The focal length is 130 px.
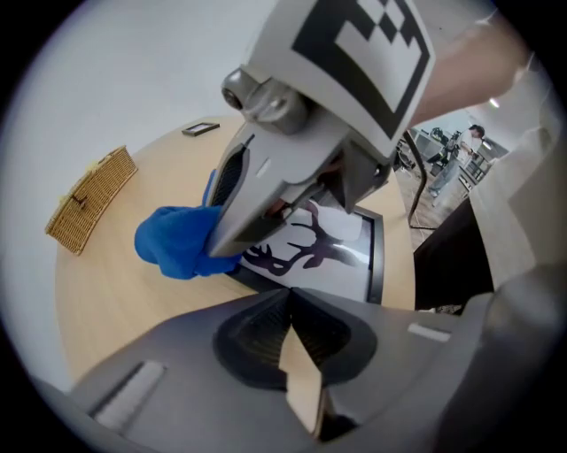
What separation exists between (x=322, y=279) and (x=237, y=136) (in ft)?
0.530

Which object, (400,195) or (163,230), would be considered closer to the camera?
(163,230)

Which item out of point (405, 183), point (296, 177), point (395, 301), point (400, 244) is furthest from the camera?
point (405, 183)

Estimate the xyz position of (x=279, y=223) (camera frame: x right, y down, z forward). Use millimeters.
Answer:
(-4, -2, 103)

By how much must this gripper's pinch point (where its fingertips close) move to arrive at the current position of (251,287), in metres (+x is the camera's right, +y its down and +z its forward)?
(-0.038, 0.003, 0.003)

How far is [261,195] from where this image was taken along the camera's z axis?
0.078m

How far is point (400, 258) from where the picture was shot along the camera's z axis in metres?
0.143

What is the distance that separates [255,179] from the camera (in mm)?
83

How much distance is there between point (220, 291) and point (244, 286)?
2.5cm

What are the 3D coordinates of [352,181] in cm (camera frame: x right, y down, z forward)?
(3.9, -2.5, 7.0)

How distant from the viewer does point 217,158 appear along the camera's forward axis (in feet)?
0.883

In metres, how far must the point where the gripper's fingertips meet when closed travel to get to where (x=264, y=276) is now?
0.030

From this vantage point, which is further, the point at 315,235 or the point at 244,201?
the point at 315,235

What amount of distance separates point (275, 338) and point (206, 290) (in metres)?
0.091

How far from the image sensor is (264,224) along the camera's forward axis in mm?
97

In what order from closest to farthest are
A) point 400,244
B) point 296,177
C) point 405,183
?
point 296,177 < point 400,244 < point 405,183

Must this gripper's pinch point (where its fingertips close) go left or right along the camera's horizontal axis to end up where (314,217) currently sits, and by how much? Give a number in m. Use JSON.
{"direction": "right", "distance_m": 0.030}

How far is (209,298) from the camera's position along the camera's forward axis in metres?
0.112

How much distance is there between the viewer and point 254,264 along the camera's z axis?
129 mm

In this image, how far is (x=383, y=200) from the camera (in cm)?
20.9

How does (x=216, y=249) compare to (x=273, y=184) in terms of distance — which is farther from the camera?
(x=216, y=249)

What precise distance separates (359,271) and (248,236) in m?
0.118

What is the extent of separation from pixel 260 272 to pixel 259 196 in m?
0.078

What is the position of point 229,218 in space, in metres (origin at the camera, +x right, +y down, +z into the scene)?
(-0.042, -0.006, 0.098)

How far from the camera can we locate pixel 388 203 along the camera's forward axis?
20.6 centimetres

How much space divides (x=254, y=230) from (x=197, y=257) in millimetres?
69

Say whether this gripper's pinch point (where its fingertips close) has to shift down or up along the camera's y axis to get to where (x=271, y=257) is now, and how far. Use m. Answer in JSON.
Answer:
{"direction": "up", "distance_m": 0.021}
